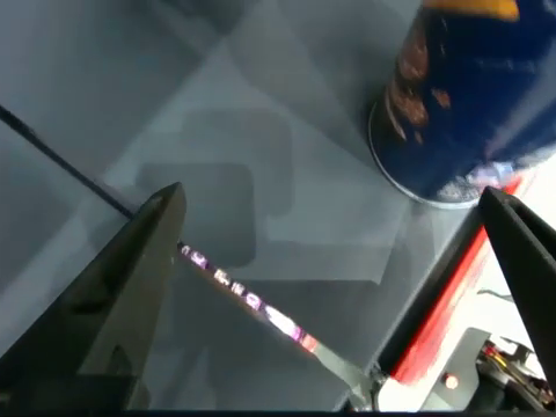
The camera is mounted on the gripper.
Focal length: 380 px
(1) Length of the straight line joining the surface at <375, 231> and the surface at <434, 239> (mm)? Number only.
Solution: 25
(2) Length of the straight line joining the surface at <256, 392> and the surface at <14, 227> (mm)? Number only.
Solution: 126
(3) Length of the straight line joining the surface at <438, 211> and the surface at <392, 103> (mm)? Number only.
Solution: 53
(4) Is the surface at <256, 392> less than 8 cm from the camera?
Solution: No
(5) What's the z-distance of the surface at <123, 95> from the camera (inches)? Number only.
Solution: 7.4
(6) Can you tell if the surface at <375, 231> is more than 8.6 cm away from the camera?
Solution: Yes
